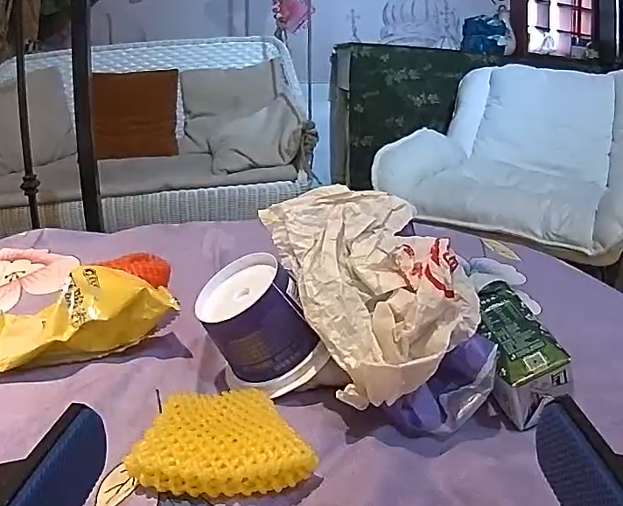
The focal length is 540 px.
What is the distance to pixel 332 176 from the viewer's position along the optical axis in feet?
8.99

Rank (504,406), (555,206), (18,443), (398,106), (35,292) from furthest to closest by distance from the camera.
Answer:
(398,106)
(555,206)
(35,292)
(504,406)
(18,443)

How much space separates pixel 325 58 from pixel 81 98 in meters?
1.93

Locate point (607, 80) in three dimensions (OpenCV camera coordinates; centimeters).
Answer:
(113.1, -66.1, 176.0)

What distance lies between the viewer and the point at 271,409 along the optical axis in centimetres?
30.0

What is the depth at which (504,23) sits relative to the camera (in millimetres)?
2453

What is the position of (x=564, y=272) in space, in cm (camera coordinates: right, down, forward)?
(26.0, 2.0, 51.1)

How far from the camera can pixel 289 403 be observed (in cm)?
33.5

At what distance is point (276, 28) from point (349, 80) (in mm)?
545

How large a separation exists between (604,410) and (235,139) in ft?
4.81

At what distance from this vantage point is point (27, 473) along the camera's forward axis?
7.9 centimetres

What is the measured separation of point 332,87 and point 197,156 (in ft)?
3.73

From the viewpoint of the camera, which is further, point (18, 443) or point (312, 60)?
point (312, 60)

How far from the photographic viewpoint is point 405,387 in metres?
0.29

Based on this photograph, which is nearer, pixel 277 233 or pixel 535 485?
pixel 535 485

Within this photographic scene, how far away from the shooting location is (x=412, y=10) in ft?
8.41

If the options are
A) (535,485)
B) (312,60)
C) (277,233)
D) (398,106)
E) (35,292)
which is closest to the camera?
(535,485)

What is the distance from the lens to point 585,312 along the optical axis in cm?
43.0

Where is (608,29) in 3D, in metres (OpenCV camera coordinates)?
(1.635, -1.239, 2.456)

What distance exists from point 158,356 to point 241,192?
43.45 inches

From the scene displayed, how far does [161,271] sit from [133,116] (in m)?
1.55

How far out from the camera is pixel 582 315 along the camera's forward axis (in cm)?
42.7

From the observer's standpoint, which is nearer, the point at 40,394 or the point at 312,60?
the point at 40,394
